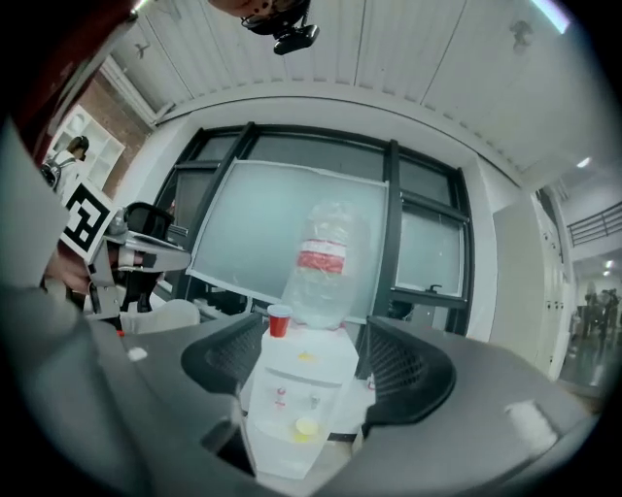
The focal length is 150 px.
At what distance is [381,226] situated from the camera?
1.177 m

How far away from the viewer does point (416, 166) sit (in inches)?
54.84

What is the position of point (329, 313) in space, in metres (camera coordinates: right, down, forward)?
(0.055, 0.219, 0.443)

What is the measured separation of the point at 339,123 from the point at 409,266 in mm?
1574

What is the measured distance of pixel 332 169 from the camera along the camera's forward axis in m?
1.400

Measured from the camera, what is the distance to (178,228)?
116.0 centimetres

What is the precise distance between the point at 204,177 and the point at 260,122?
0.930 metres

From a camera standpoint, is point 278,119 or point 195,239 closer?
point 195,239

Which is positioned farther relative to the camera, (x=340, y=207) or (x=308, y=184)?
(x=308, y=184)

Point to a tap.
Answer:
[314,400]

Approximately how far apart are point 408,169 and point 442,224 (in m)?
0.725

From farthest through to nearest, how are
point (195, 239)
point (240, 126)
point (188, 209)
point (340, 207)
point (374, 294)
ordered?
1. point (240, 126)
2. point (188, 209)
3. point (195, 239)
4. point (374, 294)
5. point (340, 207)

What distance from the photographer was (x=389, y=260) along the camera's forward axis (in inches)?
40.36

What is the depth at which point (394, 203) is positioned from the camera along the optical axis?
43.60 inches

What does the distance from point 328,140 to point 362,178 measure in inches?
26.29

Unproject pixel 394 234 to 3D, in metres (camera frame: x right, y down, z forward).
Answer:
(0.635, -0.082, 1.059)

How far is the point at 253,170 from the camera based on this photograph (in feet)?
4.361

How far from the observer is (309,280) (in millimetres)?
459
